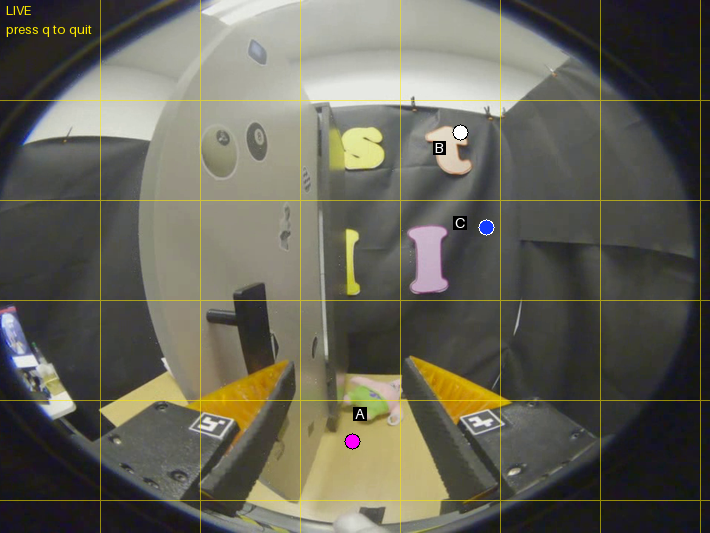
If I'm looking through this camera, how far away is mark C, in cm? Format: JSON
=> {"estimate_cm": 85.3}
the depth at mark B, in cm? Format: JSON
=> {"estimate_cm": 80.7}
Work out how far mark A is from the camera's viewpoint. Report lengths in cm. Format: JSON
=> {"estimate_cm": 49.3}
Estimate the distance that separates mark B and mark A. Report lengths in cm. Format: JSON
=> {"estimate_cm": 135.7}
